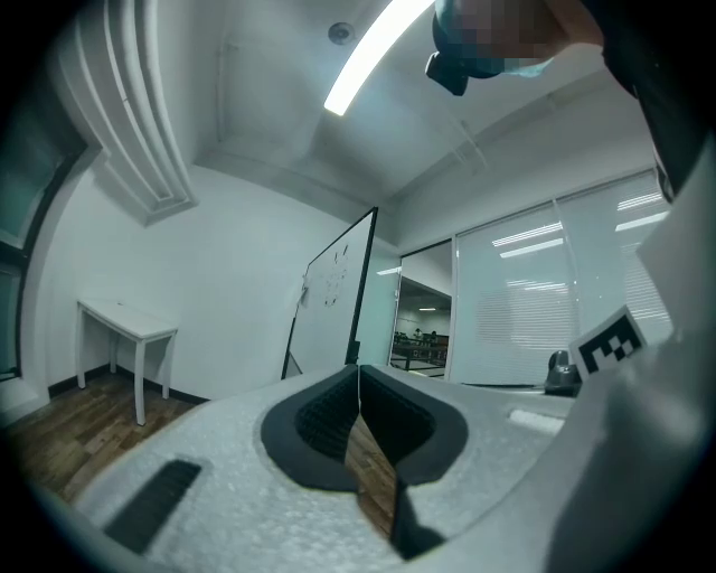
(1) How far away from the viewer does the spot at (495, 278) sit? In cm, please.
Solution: About 134.6cm.
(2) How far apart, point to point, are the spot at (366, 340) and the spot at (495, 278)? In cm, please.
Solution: It comes to 162.8cm.
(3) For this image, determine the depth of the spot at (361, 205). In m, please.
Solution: Close to 2.594m.
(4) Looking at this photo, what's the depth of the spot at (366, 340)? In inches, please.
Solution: Maybe 83.7in.
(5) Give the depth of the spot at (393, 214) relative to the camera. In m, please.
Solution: Its depth is about 2.921m.
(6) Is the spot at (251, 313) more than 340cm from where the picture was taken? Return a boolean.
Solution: False
